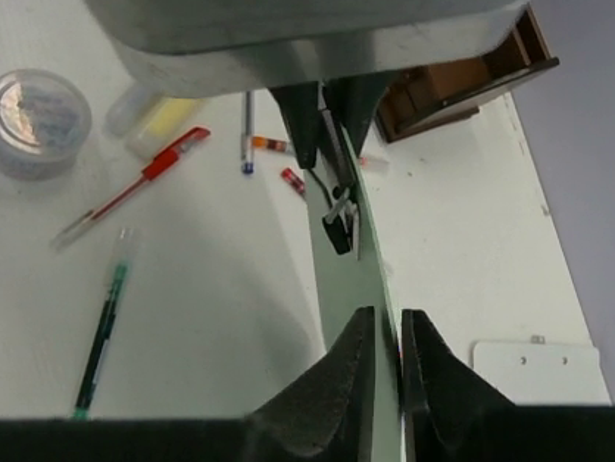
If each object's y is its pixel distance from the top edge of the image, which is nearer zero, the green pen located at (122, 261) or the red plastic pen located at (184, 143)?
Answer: the red plastic pen
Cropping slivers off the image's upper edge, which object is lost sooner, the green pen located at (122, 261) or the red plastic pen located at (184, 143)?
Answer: the red plastic pen
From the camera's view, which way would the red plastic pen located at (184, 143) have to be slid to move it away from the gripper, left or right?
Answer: left
